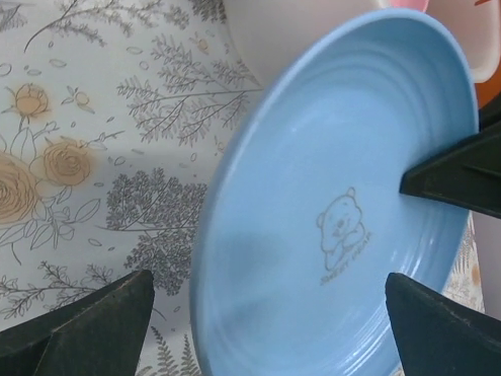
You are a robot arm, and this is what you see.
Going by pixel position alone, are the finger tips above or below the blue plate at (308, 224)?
below
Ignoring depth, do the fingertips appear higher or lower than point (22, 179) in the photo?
lower
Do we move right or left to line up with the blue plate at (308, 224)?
right
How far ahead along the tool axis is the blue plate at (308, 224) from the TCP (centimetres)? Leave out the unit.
3.9
